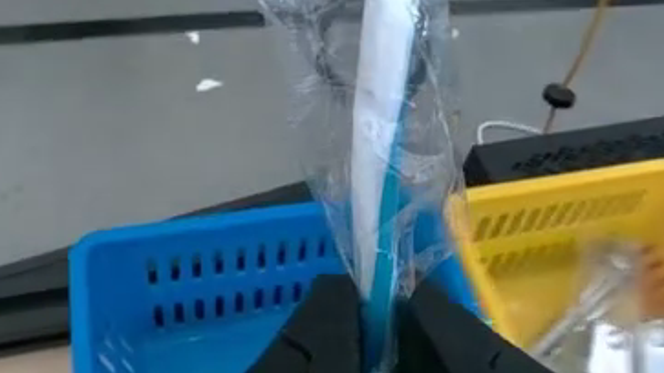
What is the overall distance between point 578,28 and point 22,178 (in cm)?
158.2

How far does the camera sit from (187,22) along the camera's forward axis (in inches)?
62.12

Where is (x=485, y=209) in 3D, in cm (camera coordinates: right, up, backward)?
(5.4, -0.8, -21.1)

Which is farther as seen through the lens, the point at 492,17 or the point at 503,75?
the point at 492,17

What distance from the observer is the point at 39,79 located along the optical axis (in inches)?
54.39

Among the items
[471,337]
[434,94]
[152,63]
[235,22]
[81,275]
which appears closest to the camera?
[471,337]

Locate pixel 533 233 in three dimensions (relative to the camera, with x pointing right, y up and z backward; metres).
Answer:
(0.078, -0.018, -0.232)

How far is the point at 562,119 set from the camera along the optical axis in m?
1.549

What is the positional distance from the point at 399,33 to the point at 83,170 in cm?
128.1

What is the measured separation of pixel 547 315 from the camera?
240 mm

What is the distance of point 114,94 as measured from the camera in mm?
1389

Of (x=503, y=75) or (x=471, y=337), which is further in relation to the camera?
(x=503, y=75)

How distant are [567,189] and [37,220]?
1.171 metres

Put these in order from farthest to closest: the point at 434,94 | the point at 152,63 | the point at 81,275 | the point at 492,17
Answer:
the point at 492,17
the point at 152,63
the point at 81,275
the point at 434,94

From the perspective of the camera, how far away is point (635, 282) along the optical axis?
0.237 m

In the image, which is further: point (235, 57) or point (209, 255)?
point (235, 57)

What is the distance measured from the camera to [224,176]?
130.2cm

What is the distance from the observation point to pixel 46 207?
1.192m

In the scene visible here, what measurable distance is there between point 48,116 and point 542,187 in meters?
1.332

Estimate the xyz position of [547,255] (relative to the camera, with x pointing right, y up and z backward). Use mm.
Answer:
(89, -28, -246)

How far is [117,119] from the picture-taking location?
4.421 feet

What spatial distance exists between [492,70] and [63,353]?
1561 millimetres

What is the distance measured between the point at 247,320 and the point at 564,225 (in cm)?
12.9
